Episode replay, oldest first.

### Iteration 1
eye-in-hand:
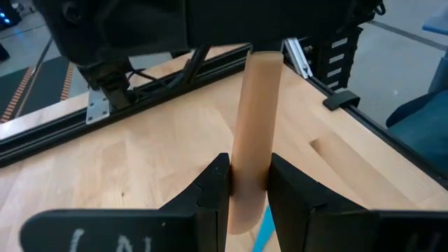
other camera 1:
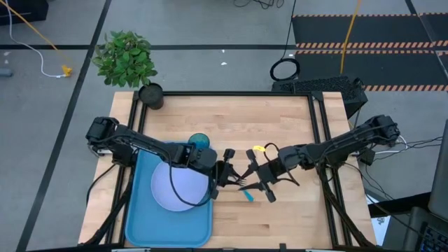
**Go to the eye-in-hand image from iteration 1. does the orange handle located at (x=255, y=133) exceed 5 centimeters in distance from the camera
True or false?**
true


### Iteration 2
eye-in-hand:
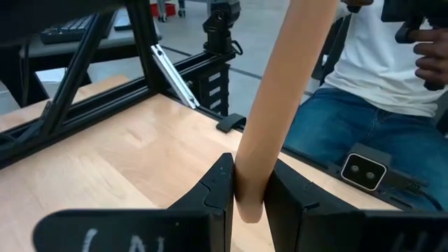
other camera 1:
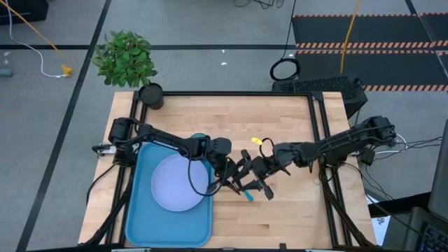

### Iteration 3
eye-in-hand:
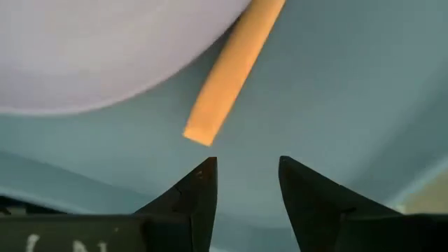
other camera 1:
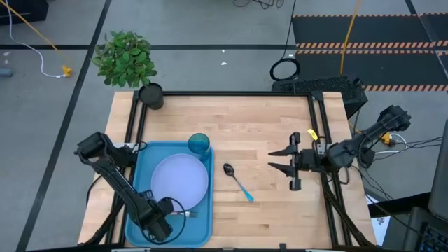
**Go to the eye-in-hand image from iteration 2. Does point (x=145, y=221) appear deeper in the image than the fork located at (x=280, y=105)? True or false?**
false

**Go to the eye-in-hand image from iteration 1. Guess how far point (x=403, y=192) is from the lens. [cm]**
27.3 centimeters

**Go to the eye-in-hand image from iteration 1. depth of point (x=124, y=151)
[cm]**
41.8 centimeters

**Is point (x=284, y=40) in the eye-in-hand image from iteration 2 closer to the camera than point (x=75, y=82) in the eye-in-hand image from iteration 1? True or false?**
true

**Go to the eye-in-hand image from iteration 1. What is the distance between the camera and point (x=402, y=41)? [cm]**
181.4 centimeters

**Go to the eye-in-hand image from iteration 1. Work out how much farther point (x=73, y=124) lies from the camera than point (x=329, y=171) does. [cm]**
17.4 centimeters

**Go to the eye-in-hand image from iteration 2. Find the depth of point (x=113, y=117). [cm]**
43.9 centimeters

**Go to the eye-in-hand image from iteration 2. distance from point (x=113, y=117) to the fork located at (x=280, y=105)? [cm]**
43.2 centimeters

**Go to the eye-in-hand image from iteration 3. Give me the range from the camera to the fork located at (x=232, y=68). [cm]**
11.6 centimeters

